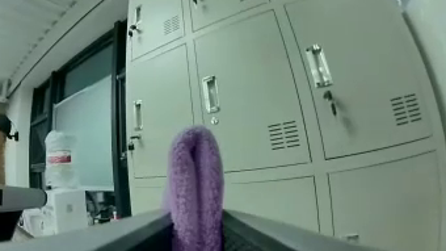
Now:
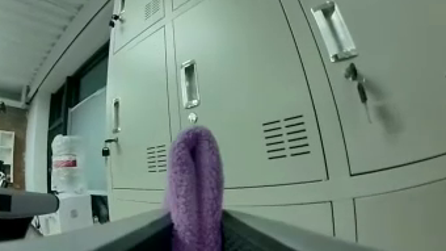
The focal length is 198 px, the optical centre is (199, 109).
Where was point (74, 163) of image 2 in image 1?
[68, 159]
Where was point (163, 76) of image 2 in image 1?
[186, 86]
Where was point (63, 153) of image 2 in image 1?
[58, 148]
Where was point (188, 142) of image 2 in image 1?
on the gripper
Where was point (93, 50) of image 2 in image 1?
[82, 47]
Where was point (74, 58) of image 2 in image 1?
[61, 54]
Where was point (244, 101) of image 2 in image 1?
[255, 110]
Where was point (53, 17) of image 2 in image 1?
[43, 12]
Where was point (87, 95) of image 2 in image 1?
[73, 91]
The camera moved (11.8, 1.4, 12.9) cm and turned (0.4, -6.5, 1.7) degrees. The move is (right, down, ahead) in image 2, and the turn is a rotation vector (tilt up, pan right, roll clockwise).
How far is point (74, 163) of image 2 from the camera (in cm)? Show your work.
Same point in image 1: (68, 159)
Lens distortion: too large to triangulate
Estimated depth ≈ 144.2 cm
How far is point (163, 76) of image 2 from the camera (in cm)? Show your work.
Same point in image 1: (186, 86)
Lens distortion: small
Without the rotation = (186, 86) rotated by (-0.4, 6.5, -1.7) degrees = (208, 87)
Shift in x = 208 − 163 = 45 px
Pixels from centre = 208 − 199 = 9 px
Depth = (focal length × move right − pixels from centre × move ahead) ÷ shift = (198 × 11.8 − 9 × 12.9) ÷ 45 = (2336.4 − 116.1) ÷ 45 = 2220.3 ÷ 45 = 49.3 cm
